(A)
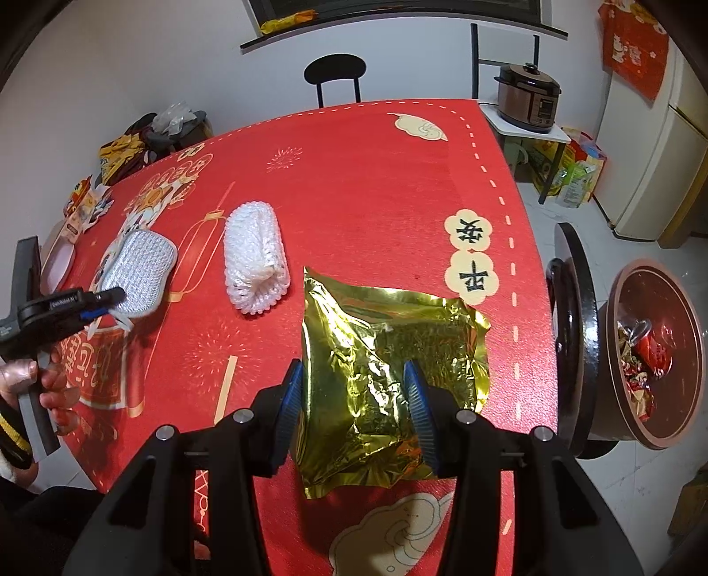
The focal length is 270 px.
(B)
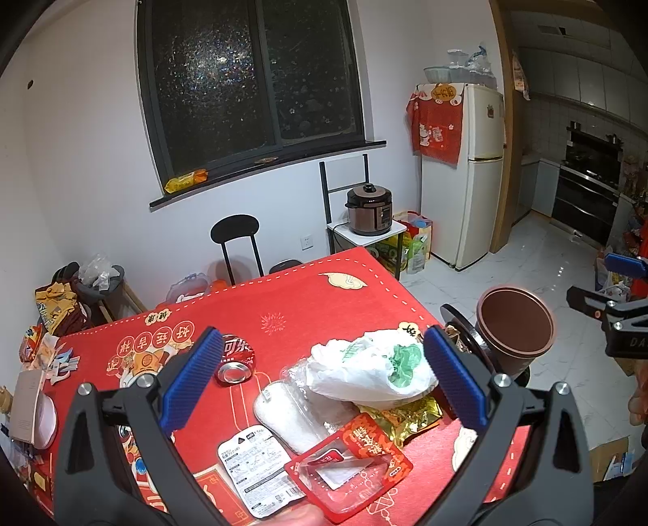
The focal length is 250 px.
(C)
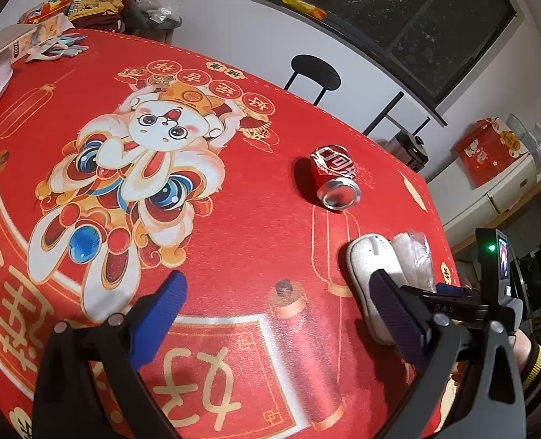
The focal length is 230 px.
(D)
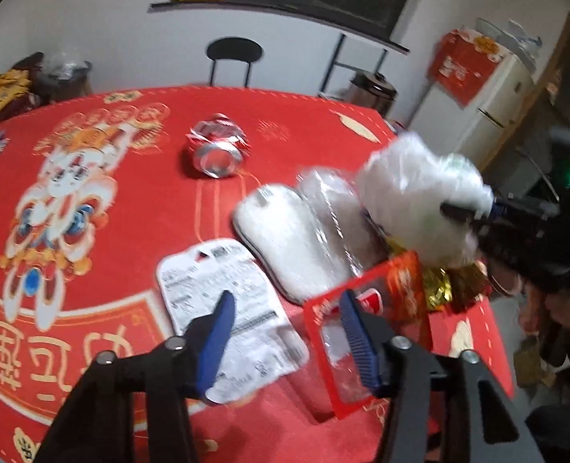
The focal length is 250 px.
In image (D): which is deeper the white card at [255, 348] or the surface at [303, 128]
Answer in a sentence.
Between the surface at [303, 128] and the white card at [255, 348], the one that lies farther from the camera is the surface at [303, 128].
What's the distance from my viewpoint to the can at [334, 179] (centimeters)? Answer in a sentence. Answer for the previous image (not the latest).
Along the camera's viewing axis, the can at [334, 179] is 28.9 cm out.
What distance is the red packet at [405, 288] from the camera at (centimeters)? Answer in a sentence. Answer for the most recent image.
The estimated depth of the red packet at [405, 288] from the camera is 21.9 cm.
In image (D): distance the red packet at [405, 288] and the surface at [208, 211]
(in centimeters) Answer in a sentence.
The distance of the red packet at [405, 288] from the surface at [208, 211] is about 24.9 cm.
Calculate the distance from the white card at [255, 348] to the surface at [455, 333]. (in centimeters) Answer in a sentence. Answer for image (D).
The estimated distance from the surface at [455, 333] to the white card at [255, 348] is 29.8 cm.
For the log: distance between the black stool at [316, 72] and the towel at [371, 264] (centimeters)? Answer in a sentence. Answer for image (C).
The real-world distance between the black stool at [316, 72] and the towel at [371, 264] is approximately 93.4 cm.
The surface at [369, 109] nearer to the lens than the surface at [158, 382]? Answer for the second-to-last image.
no
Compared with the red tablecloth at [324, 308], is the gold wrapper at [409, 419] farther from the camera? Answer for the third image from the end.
no
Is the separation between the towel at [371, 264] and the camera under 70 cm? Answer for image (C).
yes
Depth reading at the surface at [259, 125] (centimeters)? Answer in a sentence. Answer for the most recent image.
Looking through the camera, the surface at [259, 125] is about 45.2 cm away.
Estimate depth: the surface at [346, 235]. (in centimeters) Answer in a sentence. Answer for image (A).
Along the camera's viewing axis, the surface at [346, 235] is 28.7 cm out.
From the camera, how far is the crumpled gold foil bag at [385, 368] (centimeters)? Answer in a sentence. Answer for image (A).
Measured from the camera, the crumpled gold foil bag at [385, 368] is 11.5 cm away.
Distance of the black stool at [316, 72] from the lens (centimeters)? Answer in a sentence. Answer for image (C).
The distance between the lens and the black stool at [316, 72] is 85.8 cm.
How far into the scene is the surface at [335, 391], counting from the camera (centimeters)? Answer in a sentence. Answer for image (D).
From the look of it, the surface at [335, 391] is 17.5 cm from the camera.
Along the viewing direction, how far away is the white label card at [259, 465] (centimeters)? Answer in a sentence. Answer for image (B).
The range from the camera to the white label card at [259, 465] is 28.5 cm.
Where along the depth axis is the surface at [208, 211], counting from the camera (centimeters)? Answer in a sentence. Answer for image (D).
The range from the camera to the surface at [208, 211] is 31.0 cm.
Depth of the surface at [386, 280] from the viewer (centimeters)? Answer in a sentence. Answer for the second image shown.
The camera depth at the surface at [386, 280] is 66.3 cm.
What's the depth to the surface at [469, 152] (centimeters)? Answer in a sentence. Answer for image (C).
The depth of the surface at [469, 152] is 122.1 cm.
